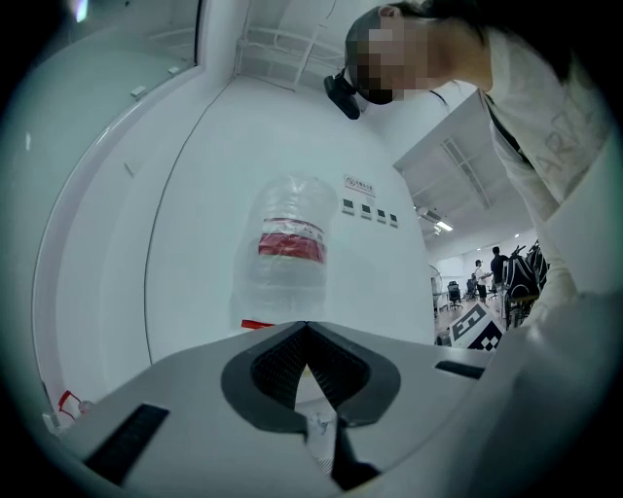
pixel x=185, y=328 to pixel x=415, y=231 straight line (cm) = 160.4
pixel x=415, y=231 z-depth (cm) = 112.2
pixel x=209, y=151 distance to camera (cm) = 62.6
